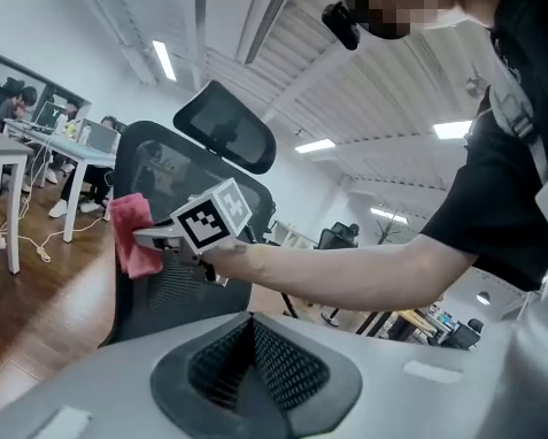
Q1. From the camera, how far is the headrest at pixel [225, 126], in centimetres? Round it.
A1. About 41 centimetres.

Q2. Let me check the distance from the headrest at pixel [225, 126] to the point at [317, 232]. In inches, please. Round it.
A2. About 173 inches.

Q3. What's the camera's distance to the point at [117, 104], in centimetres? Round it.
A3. About 244 centimetres.

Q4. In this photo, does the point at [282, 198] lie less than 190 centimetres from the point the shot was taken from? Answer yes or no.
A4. No.

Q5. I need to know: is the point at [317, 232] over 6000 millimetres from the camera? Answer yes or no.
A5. No.

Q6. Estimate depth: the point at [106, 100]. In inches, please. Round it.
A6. About 87 inches.

